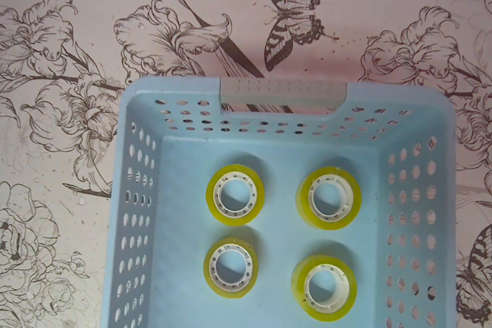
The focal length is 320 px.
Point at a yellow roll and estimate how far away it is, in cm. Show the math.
Position in the image: (331, 309)
Opposite edges: (292, 288), (356, 288)
Span in the image = 356 - 292 = 64 px
Physical span ≈ 5.1 cm
Depth = focal length * physical span / span in the image = 320 * 5.1 / 64 = 25.5 cm
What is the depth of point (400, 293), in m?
0.235
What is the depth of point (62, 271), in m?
0.290
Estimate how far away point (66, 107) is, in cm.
30.1
